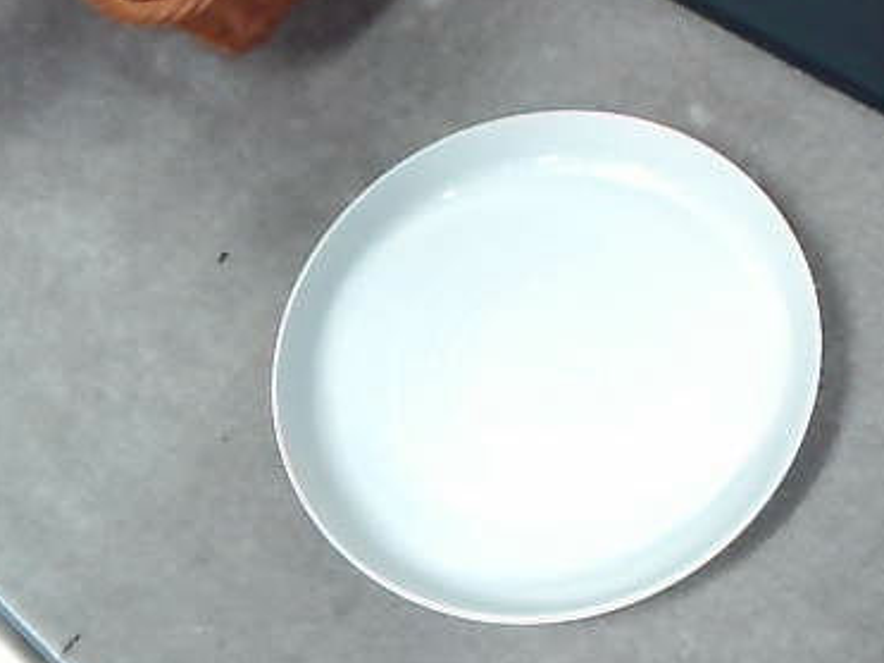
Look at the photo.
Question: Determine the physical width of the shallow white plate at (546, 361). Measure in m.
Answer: 0.184 m

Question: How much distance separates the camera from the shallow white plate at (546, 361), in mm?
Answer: 374 mm

